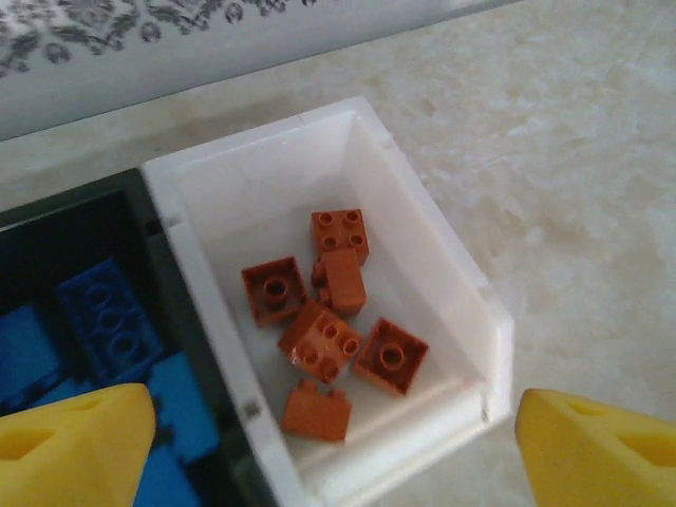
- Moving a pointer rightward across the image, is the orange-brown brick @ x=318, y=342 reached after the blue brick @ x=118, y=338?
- yes
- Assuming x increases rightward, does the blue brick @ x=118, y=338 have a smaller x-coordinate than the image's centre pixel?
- yes
